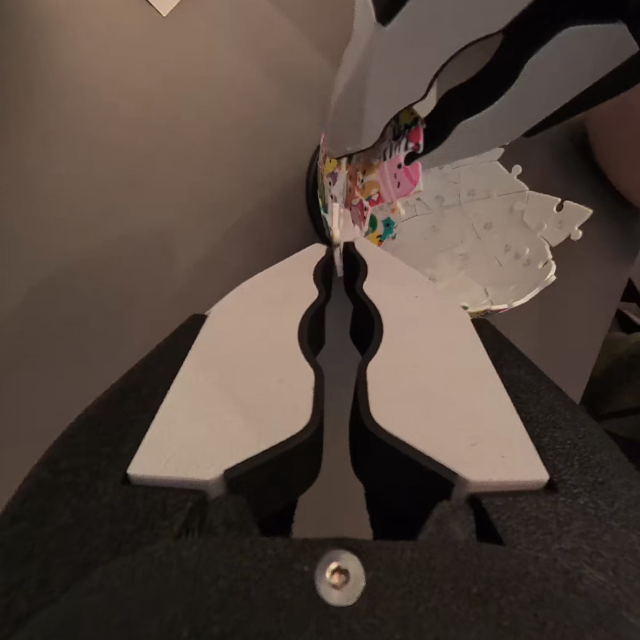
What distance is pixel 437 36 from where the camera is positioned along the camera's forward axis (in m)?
0.107

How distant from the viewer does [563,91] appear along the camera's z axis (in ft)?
0.407

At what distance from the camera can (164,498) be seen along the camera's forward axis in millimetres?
66

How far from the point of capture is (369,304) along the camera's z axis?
0.324 ft

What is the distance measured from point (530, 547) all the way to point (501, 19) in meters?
0.120

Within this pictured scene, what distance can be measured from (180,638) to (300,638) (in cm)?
1.2

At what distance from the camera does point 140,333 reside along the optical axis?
0.222 meters

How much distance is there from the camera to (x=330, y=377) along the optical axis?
10.74 inches

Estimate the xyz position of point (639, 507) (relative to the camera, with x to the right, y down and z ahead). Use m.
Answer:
(0.045, 0.026, 0.061)

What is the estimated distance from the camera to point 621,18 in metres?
0.105

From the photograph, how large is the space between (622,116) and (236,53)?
0.262 metres

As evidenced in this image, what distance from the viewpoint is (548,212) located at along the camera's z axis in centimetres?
21.7

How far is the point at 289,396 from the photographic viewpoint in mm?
79

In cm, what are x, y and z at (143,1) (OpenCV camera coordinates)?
(-8.2, -15.1, 19.3)

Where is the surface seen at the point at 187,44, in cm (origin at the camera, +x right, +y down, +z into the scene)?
(-6.5, -13.7, 20.4)

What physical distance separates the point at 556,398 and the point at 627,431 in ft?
1.438
